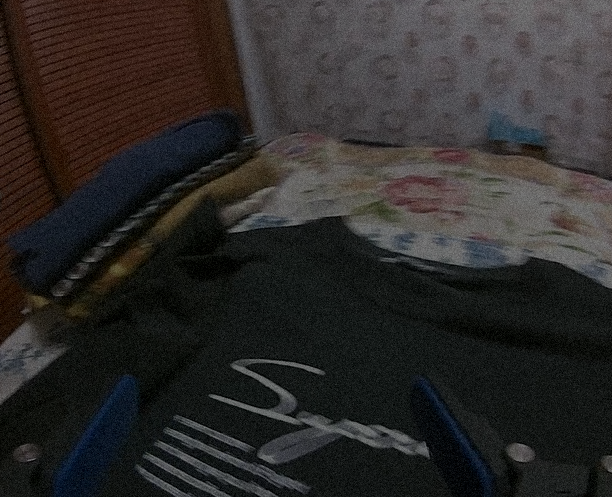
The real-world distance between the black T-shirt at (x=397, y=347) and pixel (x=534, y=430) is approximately 13.1 centimetres.
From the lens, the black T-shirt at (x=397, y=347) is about 28.7 centimetres away.
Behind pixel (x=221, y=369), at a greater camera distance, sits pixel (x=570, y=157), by 116.7 centimetres.
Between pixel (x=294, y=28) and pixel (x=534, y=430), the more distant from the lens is pixel (x=294, y=28).
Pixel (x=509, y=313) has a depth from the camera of 28.5 centimetres.
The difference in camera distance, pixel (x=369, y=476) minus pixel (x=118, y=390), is 10.9 centimetres.
